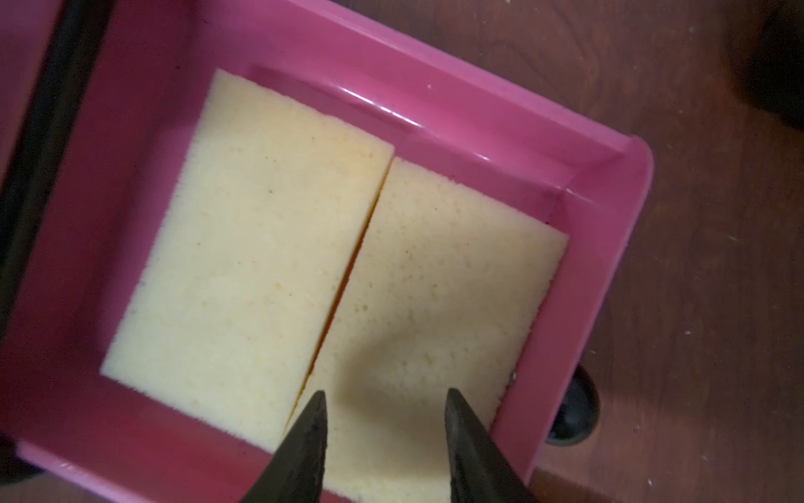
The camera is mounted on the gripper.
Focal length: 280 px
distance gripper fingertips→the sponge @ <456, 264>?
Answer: 5.1 cm
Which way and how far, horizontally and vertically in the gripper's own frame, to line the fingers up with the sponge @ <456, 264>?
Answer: right 2.4 cm, up 3.7 cm
